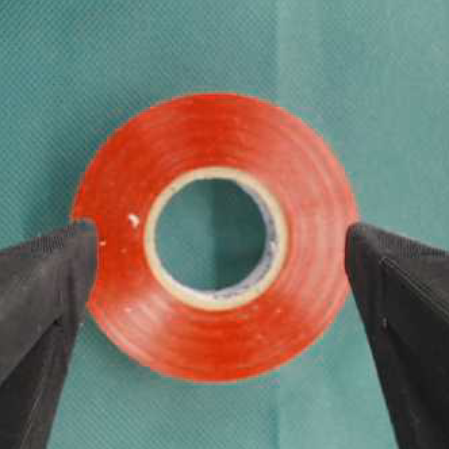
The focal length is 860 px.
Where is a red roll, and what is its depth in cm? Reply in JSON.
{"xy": [240, 330], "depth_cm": 22.2}
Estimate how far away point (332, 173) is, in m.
0.223
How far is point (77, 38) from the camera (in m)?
0.234
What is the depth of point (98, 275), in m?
0.219
